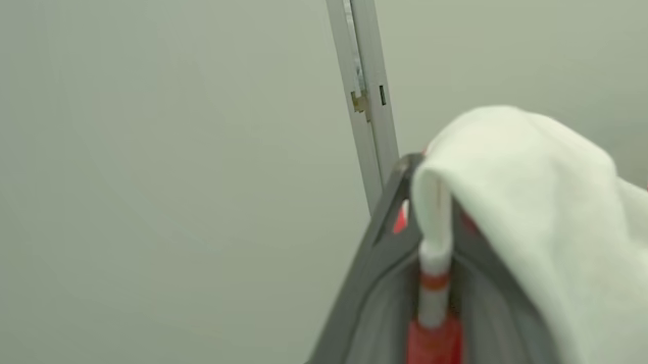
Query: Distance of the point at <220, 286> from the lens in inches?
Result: It's roughly 31 inches from the lens.
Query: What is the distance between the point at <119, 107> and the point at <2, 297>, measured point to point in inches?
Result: Close to 10 inches.
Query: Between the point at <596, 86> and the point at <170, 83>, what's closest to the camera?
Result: The point at <170, 83> is closer to the camera.
